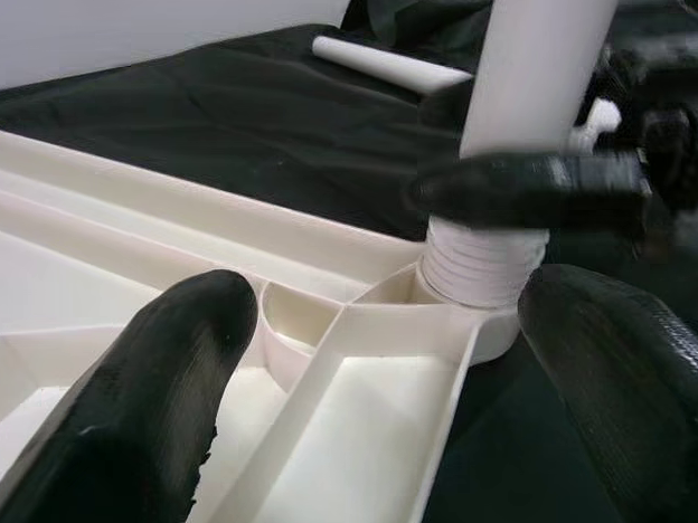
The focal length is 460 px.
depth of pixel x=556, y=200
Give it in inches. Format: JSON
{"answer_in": 5.6}
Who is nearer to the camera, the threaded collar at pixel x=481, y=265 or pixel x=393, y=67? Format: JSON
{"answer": "threaded collar at pixel x=481, y=265"}
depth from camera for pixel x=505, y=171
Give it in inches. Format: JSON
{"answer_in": 5.7}
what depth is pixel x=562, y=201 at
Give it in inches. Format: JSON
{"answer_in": 5.7}
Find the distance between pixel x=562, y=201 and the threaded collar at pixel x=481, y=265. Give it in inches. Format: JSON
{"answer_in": 1.6}
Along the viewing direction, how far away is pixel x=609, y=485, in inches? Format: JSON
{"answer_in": 2.8}
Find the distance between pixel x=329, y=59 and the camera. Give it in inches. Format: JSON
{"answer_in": 22.3}
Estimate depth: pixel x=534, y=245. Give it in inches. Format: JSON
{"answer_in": 6.7}
